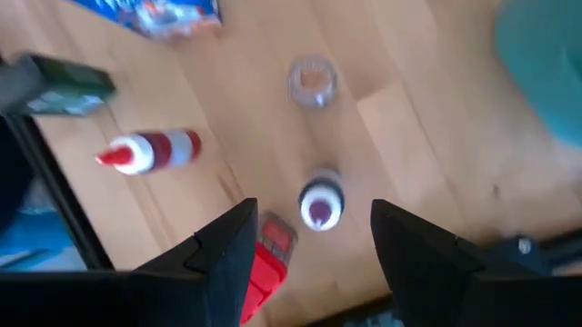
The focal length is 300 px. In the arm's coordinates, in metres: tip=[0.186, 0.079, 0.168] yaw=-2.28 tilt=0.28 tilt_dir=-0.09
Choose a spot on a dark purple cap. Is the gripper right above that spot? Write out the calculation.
Dark purple cap: pixel (320, 203)
Where the gripper would land: (331, 155)
Offset right in the image ≈ -0.004 m
Offset up in the image ≈ -0.021 m
Image right, in the arm's axes = (cos(yaw), sin(yaw)) = (cos(-2.28), sin(-2.28)) = (-0.651, -0.759)
Image up, in the arm's axes = (-sin(yaw), cos(yaw)) = (0.759, -0.651)
Move = offset right * image right + offset up * image up = -0.004 * (-0.651, -0.759) + (-0.021) * (0.759, -0.651) = (-0.013, 0.017) m
New position = tip + move = (0.186, 0.079) + (-0.013, 0.017) = (0.173, 0.096) m
Length of the move = sqrt((-0.013)^2 + 0.017^2) = 0.021 m
Lined up (within 0.02 m)? 0.021 >= 0.02, so no
